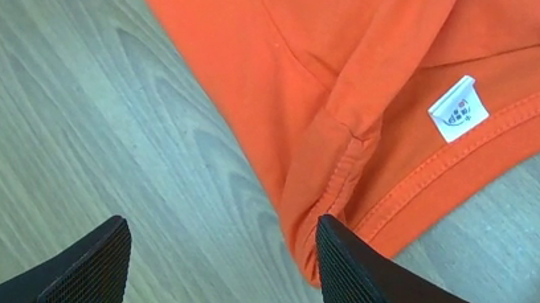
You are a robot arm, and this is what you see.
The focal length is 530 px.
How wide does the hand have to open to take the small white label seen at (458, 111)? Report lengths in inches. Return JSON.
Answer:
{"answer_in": 1.0}
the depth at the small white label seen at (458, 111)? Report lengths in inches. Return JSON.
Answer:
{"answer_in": 10.9}
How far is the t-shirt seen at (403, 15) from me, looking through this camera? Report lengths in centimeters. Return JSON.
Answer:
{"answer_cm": 27.8}
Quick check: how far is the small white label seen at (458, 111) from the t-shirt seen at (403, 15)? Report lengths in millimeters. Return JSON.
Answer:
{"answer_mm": 59}
